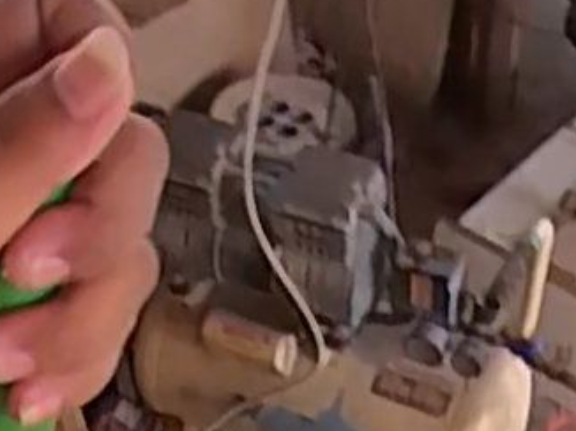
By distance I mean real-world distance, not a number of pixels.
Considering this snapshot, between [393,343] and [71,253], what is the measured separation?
1280 millimetres

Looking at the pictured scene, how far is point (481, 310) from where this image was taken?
1449 mm

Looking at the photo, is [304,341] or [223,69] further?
[223,69]

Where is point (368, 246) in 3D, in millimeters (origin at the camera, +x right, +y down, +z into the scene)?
(92, 36, 1447)

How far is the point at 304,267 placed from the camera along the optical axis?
1.495m

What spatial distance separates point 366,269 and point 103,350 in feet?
3.909

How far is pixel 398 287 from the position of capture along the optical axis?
1.479 metres

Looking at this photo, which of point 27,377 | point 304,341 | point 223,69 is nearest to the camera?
point 27,377

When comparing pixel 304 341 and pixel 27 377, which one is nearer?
pixel 27 377

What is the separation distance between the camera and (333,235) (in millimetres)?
1439

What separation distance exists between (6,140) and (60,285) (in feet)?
0.118

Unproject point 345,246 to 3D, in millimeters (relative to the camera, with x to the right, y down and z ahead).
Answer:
(66, 35, 1438)

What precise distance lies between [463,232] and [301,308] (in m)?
0.411

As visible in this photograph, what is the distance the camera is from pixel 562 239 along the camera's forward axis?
1.891 m

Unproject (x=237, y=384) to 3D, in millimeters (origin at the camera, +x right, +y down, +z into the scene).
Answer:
(-65, 216, 1606)

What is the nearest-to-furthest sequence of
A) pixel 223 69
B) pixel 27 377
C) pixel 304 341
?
pixel 27 377 → pixel 304 341 → pixel 223 69

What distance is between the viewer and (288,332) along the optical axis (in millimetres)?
1550

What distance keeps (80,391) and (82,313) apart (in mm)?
24

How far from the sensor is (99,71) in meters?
0.256

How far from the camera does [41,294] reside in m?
0.272
